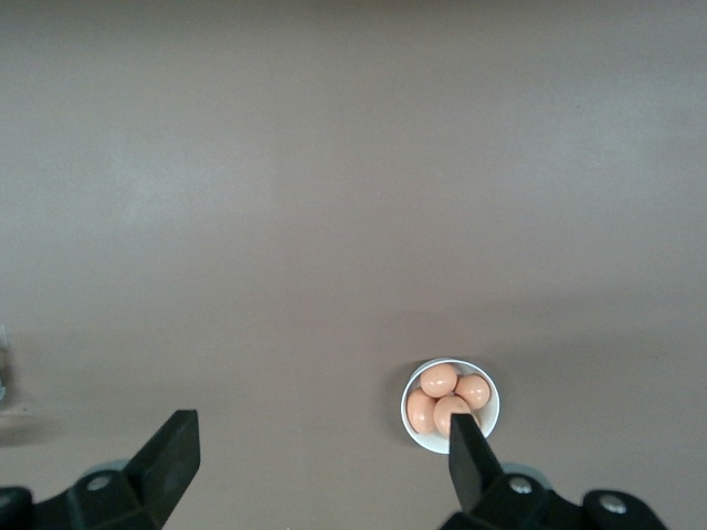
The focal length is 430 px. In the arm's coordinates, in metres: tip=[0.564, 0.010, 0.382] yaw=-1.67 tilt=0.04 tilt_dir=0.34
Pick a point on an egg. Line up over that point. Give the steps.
Egg: pixel (438, 380)
Going straight down, the gripper lands at: (350, 290)
Offset right in the image: about 0.103 m
Offset up in the image: about -0.101 m
Image right, in the arm's axes = (cos(yaw), sin(yaw)) = (cos(-1.67), sin(-1.67)) = (-0.099, -0.995)
Image up, in the arm's axes = (-sin(yaw), cos(yaw)) = (0.995, -0.099)
Move = offset right * image right + offset up * image up = 0.103 * (-0.099, -0.995) + (-0.101) * (0.995, -0.099) = (-0.111, -0.092) m
Target = tip + move = (0.564, 0.010) + (-0.111, -0.092) = (0.453, -0.082) m
Distance to move = sqrt((-0.111)^2 + (-0.092)^2) = 0.144 m
Lined up before moving (within 0.02 m)? 0.144 >= 0.02, so no
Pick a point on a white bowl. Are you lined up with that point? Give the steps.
White bowl: pixel (435, 442)
Going straight down, the gripper lands at: (350, 290)
Offset right in the image: about 0.102 m
Offset up in the image: about -0.182 m
Image right, in the arm's axes = (cos(yaw), sin(yaw)) = (cos(-1.67), sin(-1.67)) = (-0.099, -0.995)
Image up, in the arm's axes = (-sin(yaw), cos(yaw)) = (0.995, -0.099)
Move = offset right * image right + offset up * image up = 0.102 * (-0.099, -0.995) + (-0.182) * (0.995, -0.099) = (-0.191, -0.083) m
Target = tip + move = (0.564, 0.010) + (-0.191, -0.083) = (0.373, -0.073) m
Distance to move = sqrt((-0.191)^2 + (-0.083)^2) = 0.208 m
Lined up (within 0.02 m)? 0.208 >= 0.02, so no
